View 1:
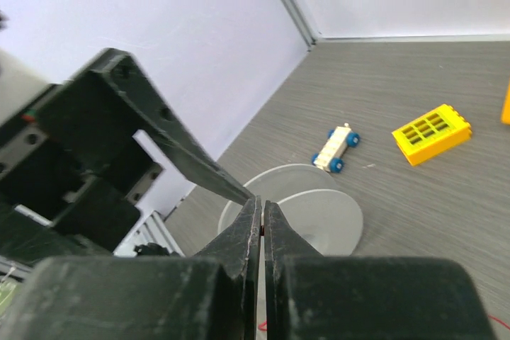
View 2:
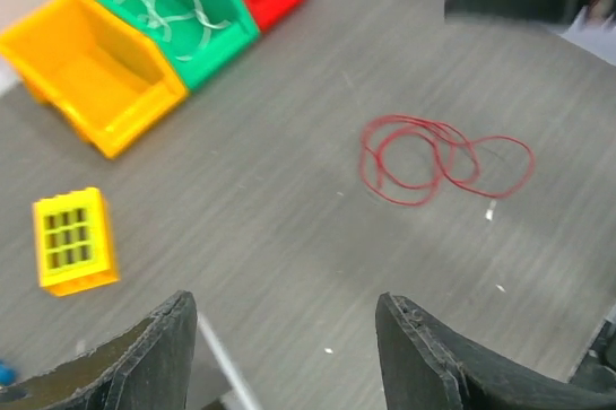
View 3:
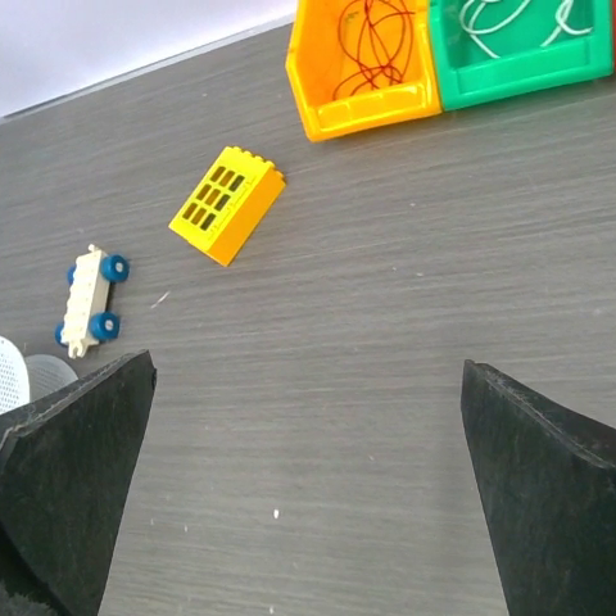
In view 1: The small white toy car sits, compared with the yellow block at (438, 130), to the left in the photo.
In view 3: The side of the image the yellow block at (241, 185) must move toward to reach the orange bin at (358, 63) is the right.
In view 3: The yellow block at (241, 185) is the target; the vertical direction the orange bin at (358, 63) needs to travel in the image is down.
